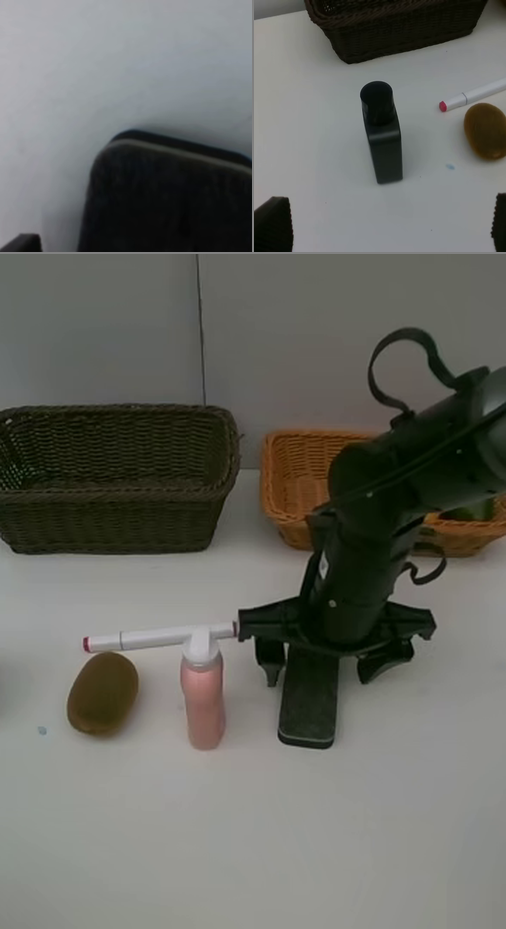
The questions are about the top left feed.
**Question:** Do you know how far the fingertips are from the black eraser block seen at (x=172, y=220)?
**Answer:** 1.3 centimeters.

